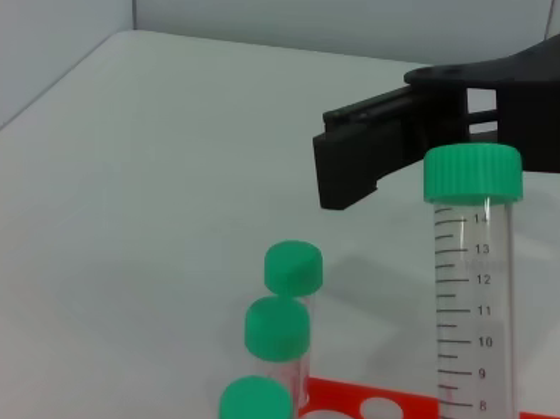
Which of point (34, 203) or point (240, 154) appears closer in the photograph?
point (34, 203)

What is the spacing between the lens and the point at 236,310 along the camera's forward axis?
466 millimetres

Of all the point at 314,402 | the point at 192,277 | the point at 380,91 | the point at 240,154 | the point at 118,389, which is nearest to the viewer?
the point at 314,402

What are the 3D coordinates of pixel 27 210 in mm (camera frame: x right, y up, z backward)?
(-156, -1, -535)

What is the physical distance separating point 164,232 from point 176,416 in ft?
0.503

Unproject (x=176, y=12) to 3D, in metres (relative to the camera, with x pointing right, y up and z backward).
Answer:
(-0.099, 0.190, -0.822)

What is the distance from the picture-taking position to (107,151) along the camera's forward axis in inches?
23.90

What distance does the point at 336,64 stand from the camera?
2.546ft

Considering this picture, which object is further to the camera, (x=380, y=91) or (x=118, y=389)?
(x=380, y=91)

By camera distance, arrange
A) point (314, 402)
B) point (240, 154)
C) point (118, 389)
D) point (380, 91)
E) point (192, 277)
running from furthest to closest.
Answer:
1. point (380, 91)
2. point (240, 154)
3. point (192, 277)
4. point (118, 389)
5. point (314, 402)

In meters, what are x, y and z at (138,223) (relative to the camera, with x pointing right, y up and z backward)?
(-0.087, -0.009, -0.531)

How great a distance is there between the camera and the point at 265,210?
55.4cm

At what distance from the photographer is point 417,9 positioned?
77.9cm

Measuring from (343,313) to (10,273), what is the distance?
0.184 meters

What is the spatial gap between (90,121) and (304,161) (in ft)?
0.547

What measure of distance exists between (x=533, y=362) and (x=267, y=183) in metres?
0.215

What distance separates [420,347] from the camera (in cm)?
45.1

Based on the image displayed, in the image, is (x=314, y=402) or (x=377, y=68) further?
(x=377, y=68)

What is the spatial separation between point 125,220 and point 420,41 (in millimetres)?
380

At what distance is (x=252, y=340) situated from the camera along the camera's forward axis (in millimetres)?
273

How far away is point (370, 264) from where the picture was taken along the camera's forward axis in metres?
0.511

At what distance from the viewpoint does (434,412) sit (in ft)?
1.110

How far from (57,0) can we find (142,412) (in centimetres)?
38.8
